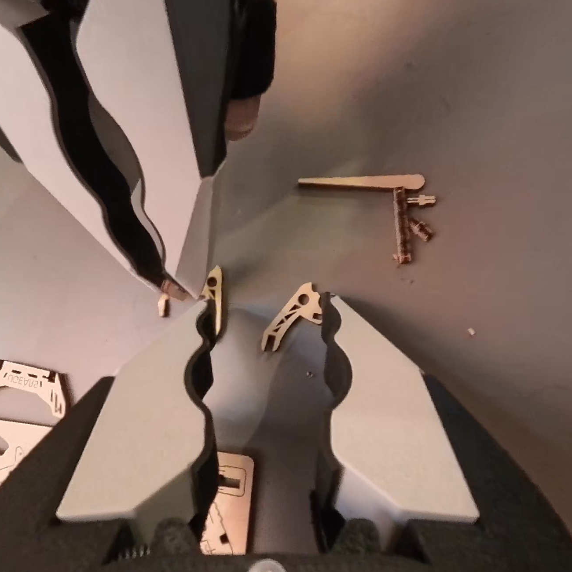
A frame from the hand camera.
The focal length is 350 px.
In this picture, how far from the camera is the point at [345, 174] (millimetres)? ~170 mm.
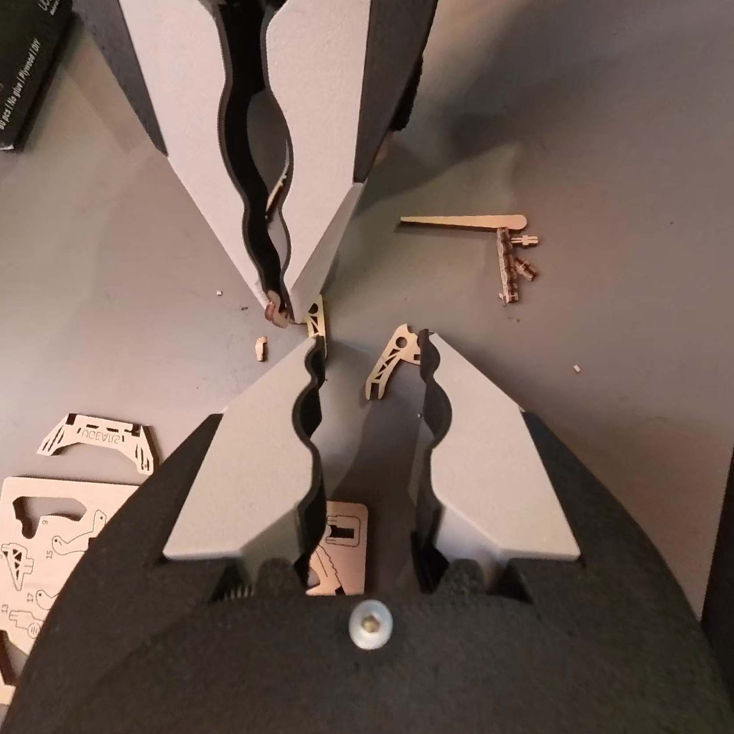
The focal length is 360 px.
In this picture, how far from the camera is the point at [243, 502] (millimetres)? ~70 mm.
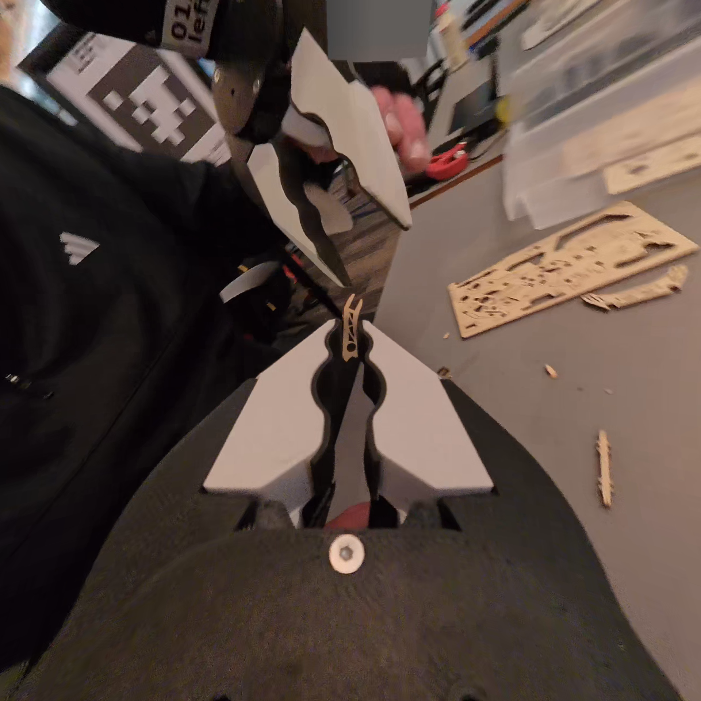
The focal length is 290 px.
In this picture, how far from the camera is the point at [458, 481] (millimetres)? ~65 mm.
